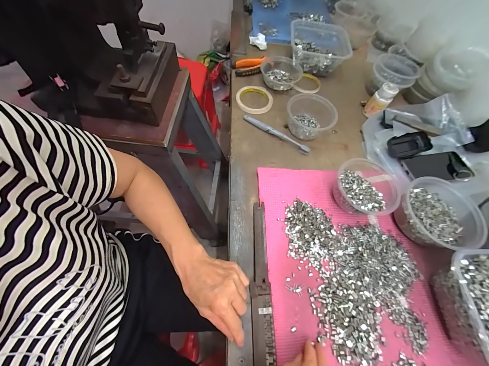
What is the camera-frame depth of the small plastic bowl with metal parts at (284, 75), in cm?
58.3
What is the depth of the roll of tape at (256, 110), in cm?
55.2
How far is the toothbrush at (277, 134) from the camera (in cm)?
49.8
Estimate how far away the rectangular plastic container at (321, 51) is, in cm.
63.6
